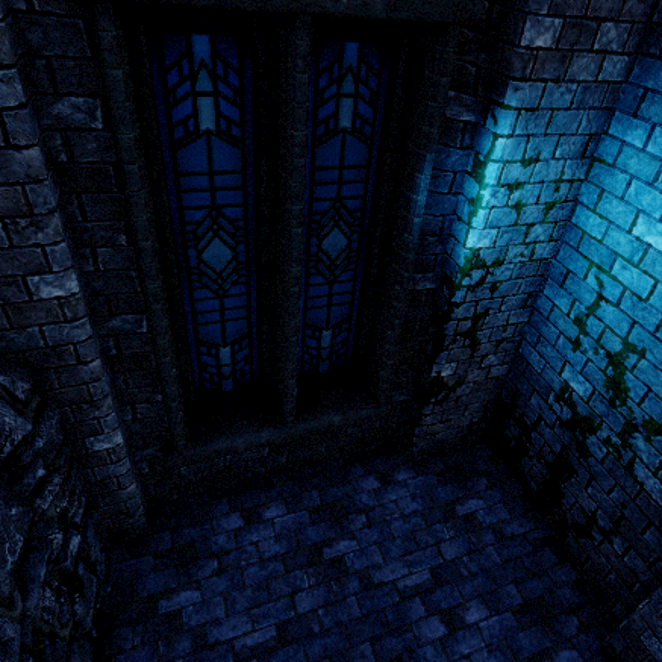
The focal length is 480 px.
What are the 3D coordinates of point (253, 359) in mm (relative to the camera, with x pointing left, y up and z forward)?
(736, -266, 4784)

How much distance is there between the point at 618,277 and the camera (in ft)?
12.5

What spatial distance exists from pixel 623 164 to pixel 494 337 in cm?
189

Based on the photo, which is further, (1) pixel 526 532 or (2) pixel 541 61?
(1) pixel 526 532

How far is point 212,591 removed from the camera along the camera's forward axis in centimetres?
453

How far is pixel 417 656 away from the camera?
4.23 m

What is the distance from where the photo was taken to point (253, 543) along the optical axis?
4886mm

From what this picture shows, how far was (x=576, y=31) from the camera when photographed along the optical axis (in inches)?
117

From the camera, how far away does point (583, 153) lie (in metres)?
3.63

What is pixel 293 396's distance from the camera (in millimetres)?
4577

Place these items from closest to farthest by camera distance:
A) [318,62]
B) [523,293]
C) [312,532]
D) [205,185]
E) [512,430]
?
[318,62], [205,185], [523,293], [312,532], [512,430]

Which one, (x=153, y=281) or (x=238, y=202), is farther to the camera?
(x=238, y=202)

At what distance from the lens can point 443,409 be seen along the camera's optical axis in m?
5.26

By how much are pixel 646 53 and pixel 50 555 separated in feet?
17.9

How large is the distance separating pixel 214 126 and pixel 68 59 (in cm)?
96

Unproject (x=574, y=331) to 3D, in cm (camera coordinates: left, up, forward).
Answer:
(-225, 1, 435)

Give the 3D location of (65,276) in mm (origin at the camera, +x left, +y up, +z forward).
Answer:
(1589, 339, 2986)

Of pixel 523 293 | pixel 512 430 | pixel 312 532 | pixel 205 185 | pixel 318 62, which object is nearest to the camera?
pixel 318 62

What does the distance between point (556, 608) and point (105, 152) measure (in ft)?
17.3

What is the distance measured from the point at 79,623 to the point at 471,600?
3.28 meters

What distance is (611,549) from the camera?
4.40m

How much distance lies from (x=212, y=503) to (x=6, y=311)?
297 cm

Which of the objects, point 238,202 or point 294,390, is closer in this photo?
point 238,202
